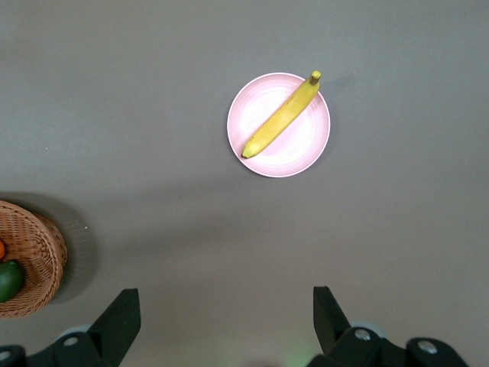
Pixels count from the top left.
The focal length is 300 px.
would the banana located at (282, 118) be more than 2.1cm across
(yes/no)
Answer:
yes
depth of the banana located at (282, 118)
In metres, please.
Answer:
I'd say 0.536m.
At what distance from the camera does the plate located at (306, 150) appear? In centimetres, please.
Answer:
About 58.5cm from the camera.
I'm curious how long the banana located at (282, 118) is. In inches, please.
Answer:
7.5in end to end.
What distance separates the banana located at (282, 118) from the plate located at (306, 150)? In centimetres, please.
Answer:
Somewhere around 8.9cm.
